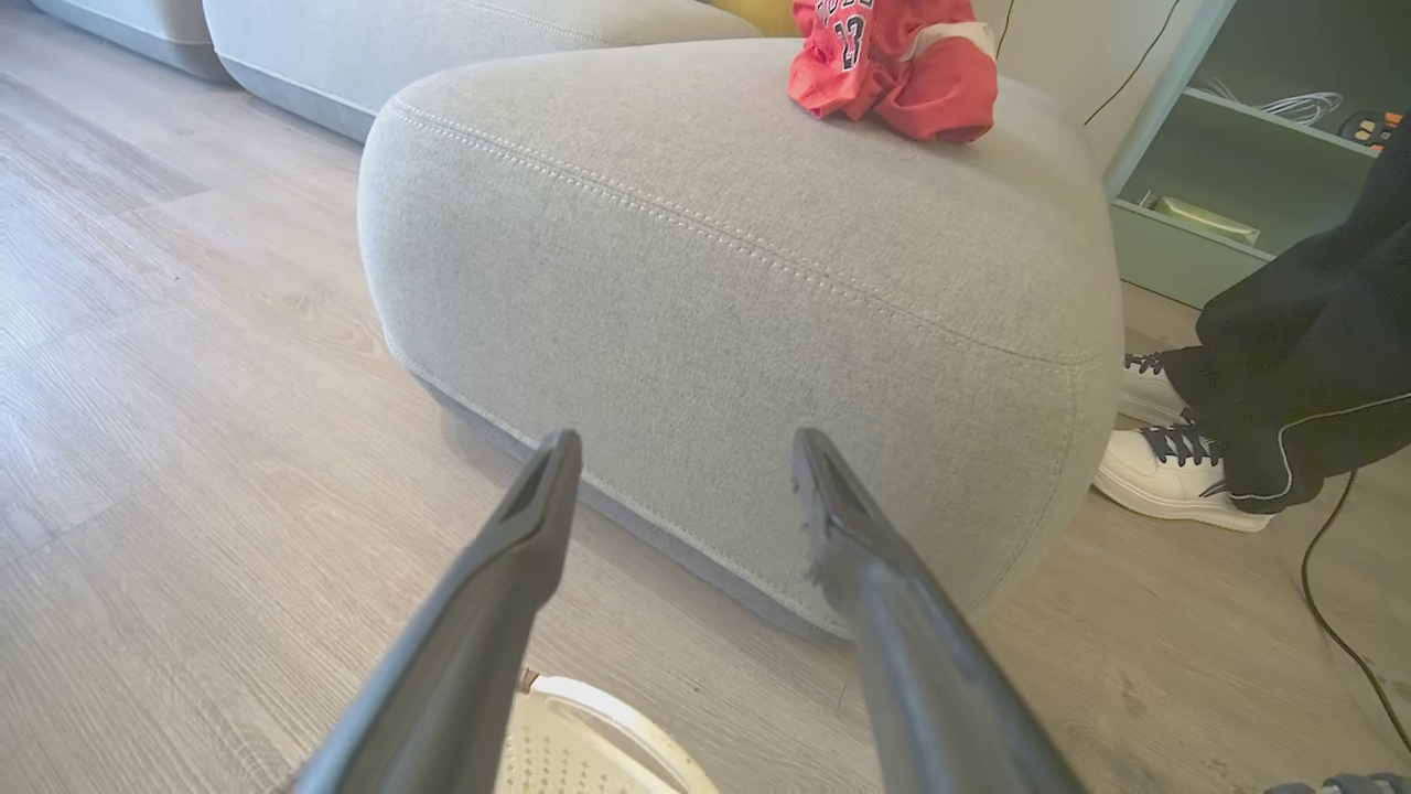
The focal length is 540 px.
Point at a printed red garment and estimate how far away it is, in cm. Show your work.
Position in the image: (882, 66)
Edge pixels: (790, 72), (997, 72)
Apparent size = 997 - 790 = 207 px
Physical size: about 14.0 cm
Distance = focal length * physical size / apparent size = 540 * 14.0 / 207 = 36.5 cm
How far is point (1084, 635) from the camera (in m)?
0.54
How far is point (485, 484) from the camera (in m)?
0.55
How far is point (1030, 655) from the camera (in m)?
0.51
